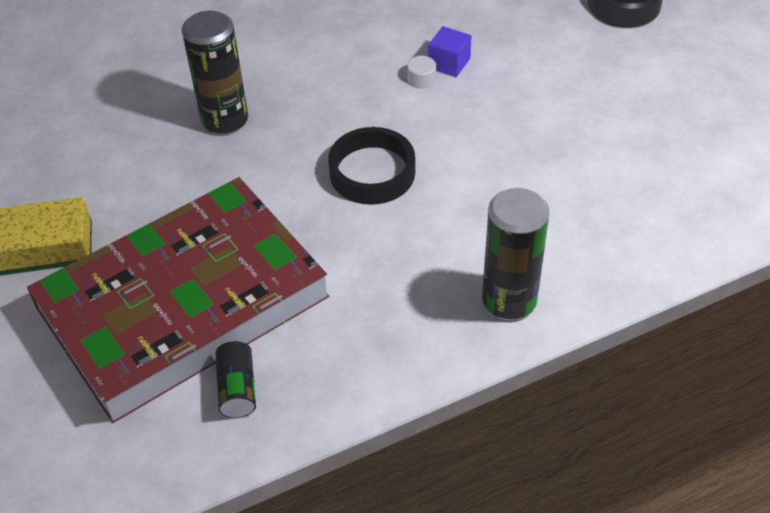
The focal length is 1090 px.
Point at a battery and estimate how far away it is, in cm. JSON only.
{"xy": [235, 379], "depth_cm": 95.6}
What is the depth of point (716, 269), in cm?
106.3
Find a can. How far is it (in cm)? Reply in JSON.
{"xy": [216, 71], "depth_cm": 112.7}
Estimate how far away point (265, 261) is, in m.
1.037
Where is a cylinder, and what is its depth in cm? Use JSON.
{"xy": [421, 71], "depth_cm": 122.6}
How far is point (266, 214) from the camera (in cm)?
107.6
